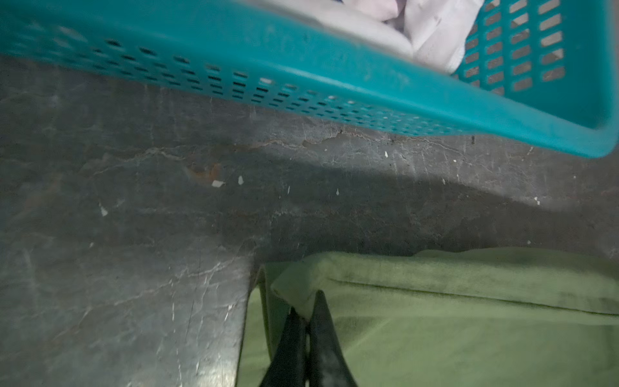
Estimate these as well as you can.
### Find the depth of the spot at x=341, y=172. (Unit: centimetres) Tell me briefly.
From where the picture was taken, the spot at x=341, y=172 is about 17.5 cm away.

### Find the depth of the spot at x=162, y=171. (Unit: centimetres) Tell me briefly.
From where the picture was taken, the spot at x=162, y=171 is about 13.1 cm away.

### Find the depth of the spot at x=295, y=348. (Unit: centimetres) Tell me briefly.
From where the picture was taken, the spot at x=295, y=348 is about 6.6 cm away.

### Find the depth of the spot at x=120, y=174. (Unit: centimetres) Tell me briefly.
From where the picture was taken, the spot at x=120, y=174 is about 12.3 cm away.

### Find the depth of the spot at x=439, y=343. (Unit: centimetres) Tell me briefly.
From where the picture was taken, the spot at x=439, y=343 is about 17.5 cm away.

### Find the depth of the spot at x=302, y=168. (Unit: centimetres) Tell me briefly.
From where the picture was taken, the spot at x=302, y=168 is about 16.3 cm away.

